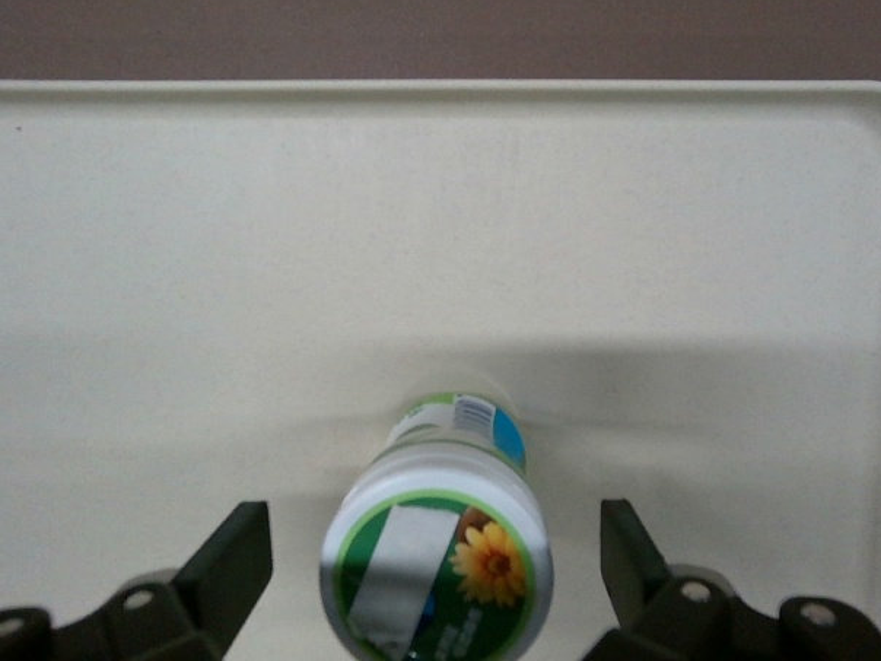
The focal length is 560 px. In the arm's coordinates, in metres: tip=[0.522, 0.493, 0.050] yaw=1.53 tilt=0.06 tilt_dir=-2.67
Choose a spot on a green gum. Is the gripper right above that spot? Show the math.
Green gum: pixel (438, 552)
Spot straight below the gripper: (438, 504)
Offset right in the picture ≈ 0.003 m
Offset up in the picture ≈ 0.001 m
Picture right, in the arm's axes = (cos(yaw), sin(yaw)) = (cos(1.53), sin(1.53)) = (0.041, 0.999)
Picture up, in the arm's axes = (-sin(yaw), cos(yaw)) = (-0.999, 0.041)
Move = offset right × picture right + offset up × picture up = 0.003 × (0.041, 0.999) + 0.001 × (-0.999, 0.041) = (-0.001, 0.003) m
New position = tip + move = (0.522, 0.493) + (-0.001, 0.003) = (0.521, 0.496) m
Distance to move = √((-0.001)² + 0.003²) = 0.003 m
Lined up (within 0.02 m)? 0.003 < 0.02, so yes
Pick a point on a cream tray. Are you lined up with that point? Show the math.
Cream tray: pixel (700, 253)
Spot straight below the gripper: (438, 504)
Offset right in the picture ≈ 0.091 m
Offset up in the picture ≈ 0.069 m
Picture right, in the arm's axes = (cos(yaw), sin(yaw)) = (cos(1.53), sin(1.53)) = (0.041, 0.999)
Picture up, in the arm's axes = (-sin(yaw), cos(yaw)) = (-0.999, 0.041)
Move = offset right × picture right + offset up × picture up = 0.091 × (0.041, 0.999) + 0.069 × (-0.999, 0.041) = (-0.065, 0.094) m
New position = tip + move = (0.522, 0.493) + (-0.065, 0.094) = (0.457, 0.587) m
Distance to move = √((-0.065)² + 0.094²) = 0.114 m
Lined up (within 0.02 m)? 0.114 ≥ 0.02, so no
